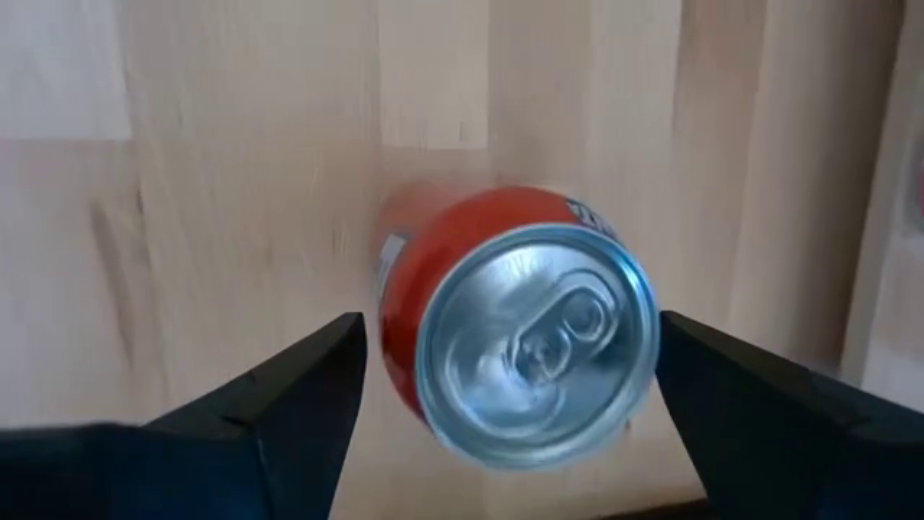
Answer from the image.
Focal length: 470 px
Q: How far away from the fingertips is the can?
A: 3 centimetres
